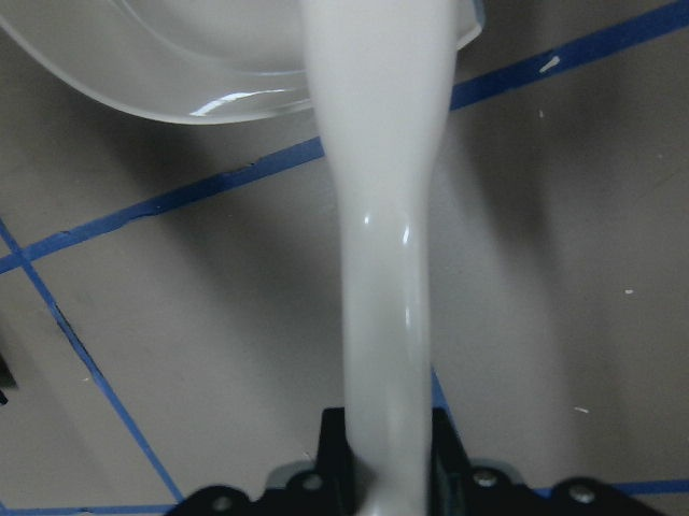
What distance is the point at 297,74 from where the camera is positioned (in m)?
0.223

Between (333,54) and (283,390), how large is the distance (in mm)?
242

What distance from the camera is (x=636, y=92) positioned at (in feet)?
0.642

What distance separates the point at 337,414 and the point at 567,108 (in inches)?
6.02

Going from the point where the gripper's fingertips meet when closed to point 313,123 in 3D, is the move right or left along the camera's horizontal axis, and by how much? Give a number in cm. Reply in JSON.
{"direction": "left", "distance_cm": 2.7}

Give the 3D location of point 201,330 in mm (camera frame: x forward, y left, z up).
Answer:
(314, 90, -44)

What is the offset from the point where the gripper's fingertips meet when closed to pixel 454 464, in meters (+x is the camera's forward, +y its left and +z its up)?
(-0.038, -0.015, 0.007)

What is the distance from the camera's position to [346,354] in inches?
4.96

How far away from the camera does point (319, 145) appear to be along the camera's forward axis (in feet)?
0.788

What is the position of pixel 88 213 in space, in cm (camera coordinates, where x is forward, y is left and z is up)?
(29.7, 15.3, 2.8)

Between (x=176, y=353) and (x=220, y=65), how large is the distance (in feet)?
0.619

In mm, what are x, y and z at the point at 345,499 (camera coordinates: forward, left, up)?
(125, 0, -60)

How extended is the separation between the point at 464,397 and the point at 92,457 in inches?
12.43

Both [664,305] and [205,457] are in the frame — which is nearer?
[664,305]

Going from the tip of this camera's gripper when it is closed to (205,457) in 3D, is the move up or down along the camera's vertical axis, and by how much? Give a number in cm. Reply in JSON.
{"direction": "down", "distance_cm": 8.8}

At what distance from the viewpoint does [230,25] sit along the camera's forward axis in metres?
0.222

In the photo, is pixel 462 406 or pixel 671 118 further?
pixel 462 406

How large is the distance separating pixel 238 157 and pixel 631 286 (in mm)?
198

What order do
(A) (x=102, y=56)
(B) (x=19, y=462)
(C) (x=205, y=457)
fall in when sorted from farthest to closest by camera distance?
(B) (x=19, y=462) → (C) (x=205, y=457) → (A) (x=102, y=56)

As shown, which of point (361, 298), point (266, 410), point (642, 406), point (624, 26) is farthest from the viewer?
point (266, 410)

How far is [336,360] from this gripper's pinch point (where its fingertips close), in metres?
0.136

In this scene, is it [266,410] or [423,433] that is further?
[266,410]

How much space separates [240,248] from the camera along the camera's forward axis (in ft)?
0.914

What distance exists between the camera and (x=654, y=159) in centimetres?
20.4

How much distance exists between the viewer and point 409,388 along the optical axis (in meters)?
0.125

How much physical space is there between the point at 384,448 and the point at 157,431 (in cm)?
29.8

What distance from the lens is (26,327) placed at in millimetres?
360
